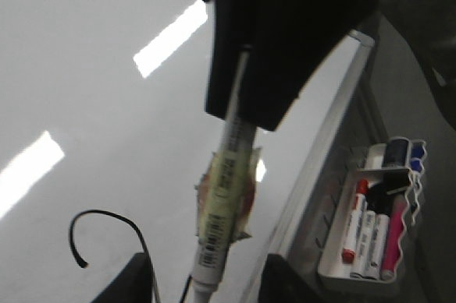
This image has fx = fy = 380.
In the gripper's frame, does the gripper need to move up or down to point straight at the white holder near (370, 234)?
Down
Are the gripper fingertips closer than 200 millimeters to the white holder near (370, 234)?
No
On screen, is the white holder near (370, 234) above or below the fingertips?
Above
